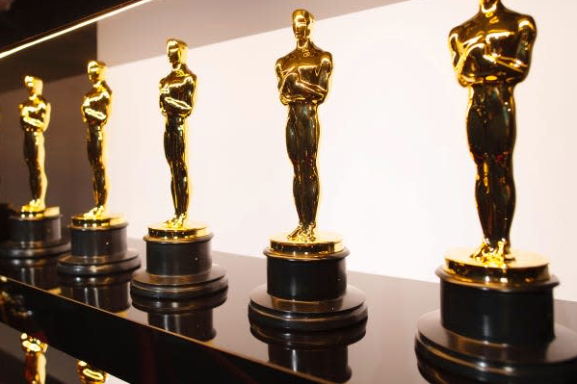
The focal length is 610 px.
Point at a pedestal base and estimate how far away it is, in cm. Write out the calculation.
Location: (306, 291)
Opposite edges: (252, 290), (363, 294)
Span in pixels = √((363 - 252)² + (294 - 290)²) = 111 px
True span ≈ 11.6 cm
Distance = focal length · true span / span in pixels = 610 · 11.6 / 111 = 63.7 cm
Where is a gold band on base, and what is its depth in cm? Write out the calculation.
Location: (494, 273)
Opposite edges: (445, 265), (548, 271)
Span in pixels = √((548 - 445)² + (271 - 265)²) = 103 px
True span ≈ 8.8 cm
Distance = focal length · true span / span in pixels = 610 · 8.8 / 103 = 52.1 cm
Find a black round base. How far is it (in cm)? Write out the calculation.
Location: (306, 311)
Opposite edges: (249, 311), (367, 311)
Span in pixels = 367 - 249 = 118 px
True span ≈ 12.1 cm
Distance = focal length · true span / span in pixels = 610 · 12.1 / 118 = 62.6 cm
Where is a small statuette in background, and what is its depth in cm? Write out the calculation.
Location: (306, 246)
Opposite edges: (303, 10), (306, 330)
Span in pixels = √((306 - 303)² + (330 - 10)²) = 320 px
True span ≈ 34.5 cm
Distance = focal length · true span / span in pixels = 610 · 34.5 / 320 = 65.8 cm
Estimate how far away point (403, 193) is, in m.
0.82
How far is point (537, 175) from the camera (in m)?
0.71
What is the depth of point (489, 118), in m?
0.55
